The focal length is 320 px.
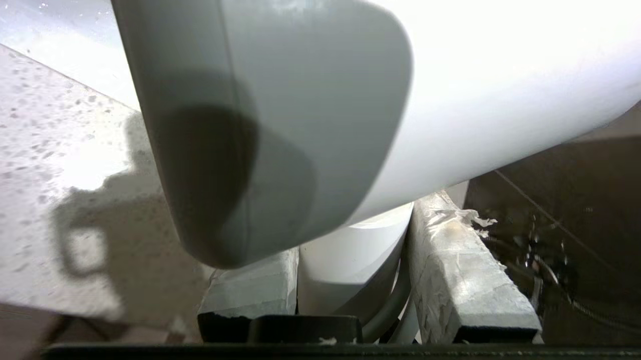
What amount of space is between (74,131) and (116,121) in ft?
0.083

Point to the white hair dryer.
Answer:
(311, 99)

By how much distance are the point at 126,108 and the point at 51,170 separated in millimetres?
62

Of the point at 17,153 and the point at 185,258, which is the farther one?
the point at 185,258

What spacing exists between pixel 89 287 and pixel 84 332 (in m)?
0.029

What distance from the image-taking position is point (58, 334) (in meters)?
0.204

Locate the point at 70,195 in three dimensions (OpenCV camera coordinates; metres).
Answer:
(-0.166, 0.009, 0.210)

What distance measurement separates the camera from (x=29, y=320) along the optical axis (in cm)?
19.7

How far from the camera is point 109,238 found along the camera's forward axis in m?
0.222

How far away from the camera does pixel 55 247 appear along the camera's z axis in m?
0.205

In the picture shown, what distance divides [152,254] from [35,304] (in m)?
0.069

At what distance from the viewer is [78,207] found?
213mm

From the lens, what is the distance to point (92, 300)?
0.708 ft

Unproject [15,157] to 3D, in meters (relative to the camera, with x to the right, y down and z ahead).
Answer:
(-0.188, -0.015, 0.196)

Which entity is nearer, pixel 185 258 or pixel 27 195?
pixel 27 195

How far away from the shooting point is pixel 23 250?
196 mm

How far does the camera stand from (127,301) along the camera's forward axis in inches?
8.96

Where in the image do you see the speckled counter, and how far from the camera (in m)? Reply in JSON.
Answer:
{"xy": [50, 150], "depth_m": 0.205}
